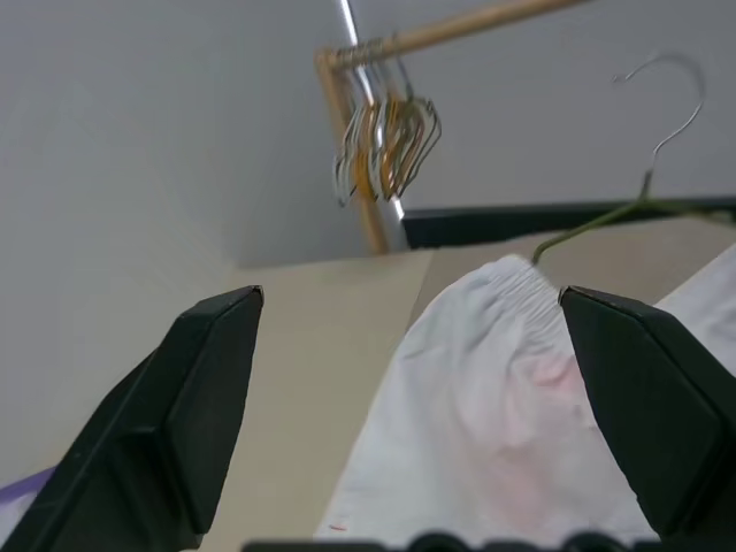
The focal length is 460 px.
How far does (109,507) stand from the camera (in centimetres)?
5.7

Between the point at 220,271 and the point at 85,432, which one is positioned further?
the point at 220,271

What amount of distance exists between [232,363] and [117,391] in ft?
0.07

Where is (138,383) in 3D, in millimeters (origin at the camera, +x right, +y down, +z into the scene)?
(-32, 15, 65)

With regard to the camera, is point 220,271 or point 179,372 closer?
point 179,372

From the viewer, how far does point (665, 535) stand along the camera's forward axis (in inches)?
2.76

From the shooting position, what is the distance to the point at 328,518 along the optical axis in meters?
0.33

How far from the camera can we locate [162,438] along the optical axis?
60 millimetres

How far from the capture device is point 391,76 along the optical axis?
0.64m

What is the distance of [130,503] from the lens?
0.197ft

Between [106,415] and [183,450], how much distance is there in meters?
0.01

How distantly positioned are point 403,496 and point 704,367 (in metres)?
0.30

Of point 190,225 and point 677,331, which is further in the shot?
point 190,225

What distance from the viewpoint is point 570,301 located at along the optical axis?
10.4 centimetres

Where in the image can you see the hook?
(698,105)

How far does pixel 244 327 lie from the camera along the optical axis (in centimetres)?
9.1

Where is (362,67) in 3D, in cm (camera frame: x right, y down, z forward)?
(-0.2, -30.1, 63.8)
